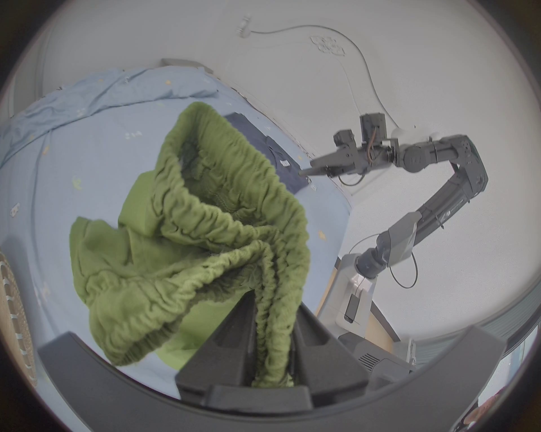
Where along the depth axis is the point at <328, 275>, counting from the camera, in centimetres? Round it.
40 cm
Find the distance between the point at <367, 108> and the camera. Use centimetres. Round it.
52 cm
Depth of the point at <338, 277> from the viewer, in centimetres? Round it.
41 cm
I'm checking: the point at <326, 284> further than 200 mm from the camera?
yes
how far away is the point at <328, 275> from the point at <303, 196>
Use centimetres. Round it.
28 cm
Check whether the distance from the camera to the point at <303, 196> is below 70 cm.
yes
